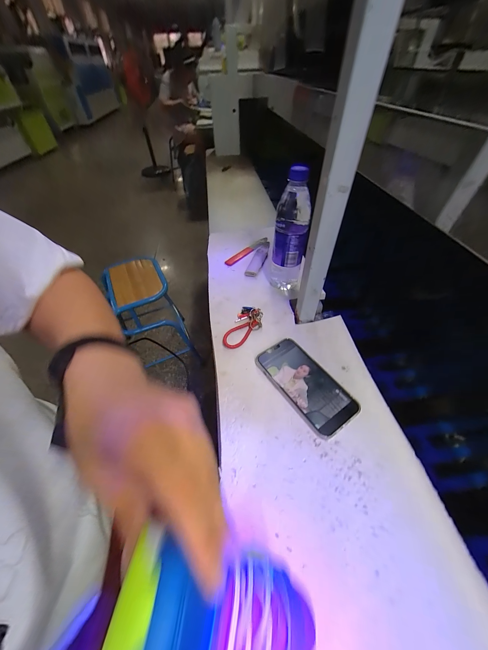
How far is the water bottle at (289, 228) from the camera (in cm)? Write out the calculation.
Opposite edges: (300, 164), (283, 291)
Physical size across the view ≈ 24.9 cm
Size in the image = √((300 − 283)² + (291 − 164)²) = 128 px
Focal length ≈ 240 px
Distance = focal length × physical size / size in the image = 240 × 24.9 / 128 = 46.7 cm
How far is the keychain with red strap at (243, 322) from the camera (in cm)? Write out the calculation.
Opposite edges: (257, 308), (230, 349)
Physical size across the view ≈ 9.3 cm
Size in the image = √((257 − 230)² + (349 − 308)²) = 49 px
Distance = focal length × physical size / size in the image = 240 × 9.3 / 49 = 45.6 cm
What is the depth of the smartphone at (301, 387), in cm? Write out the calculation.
Opposite edges: (271, 346), (343, 425)
Physical size across the view ≈ 17.0 cm
Size in the image = √((343 − 271)² + (425 − 346)²) = 107 px
Distance = focal length × physical size / size in the image = 240 × 17.0 / 107 = 38.1 cm
